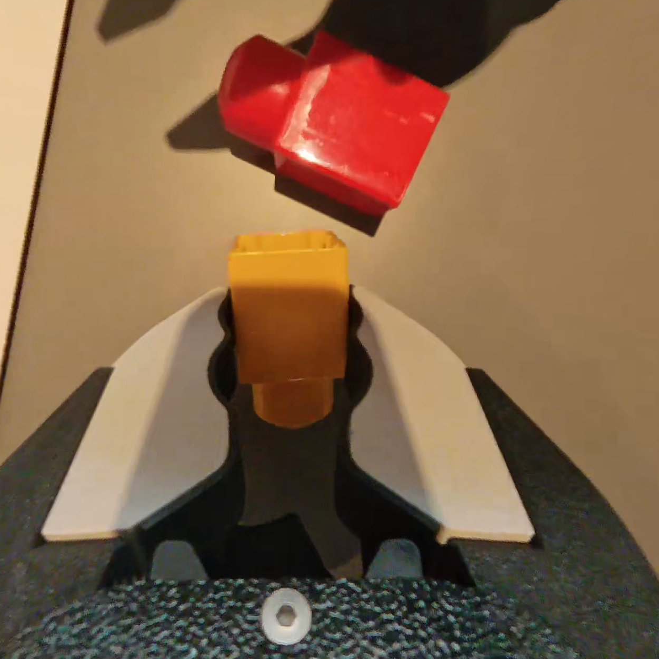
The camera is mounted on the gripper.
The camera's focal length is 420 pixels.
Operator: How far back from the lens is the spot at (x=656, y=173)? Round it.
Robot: about 16cm
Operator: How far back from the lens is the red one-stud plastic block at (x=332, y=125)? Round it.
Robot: about 11cm
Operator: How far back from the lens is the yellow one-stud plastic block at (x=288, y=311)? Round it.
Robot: about 11cm
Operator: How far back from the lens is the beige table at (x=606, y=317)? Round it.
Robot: about 16cm
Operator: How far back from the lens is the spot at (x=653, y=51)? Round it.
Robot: about 15cm
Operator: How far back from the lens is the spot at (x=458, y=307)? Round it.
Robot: about 16cm
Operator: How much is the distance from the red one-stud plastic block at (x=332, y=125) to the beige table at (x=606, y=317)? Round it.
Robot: about 12cm
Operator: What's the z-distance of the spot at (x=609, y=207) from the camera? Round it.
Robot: about 16cm
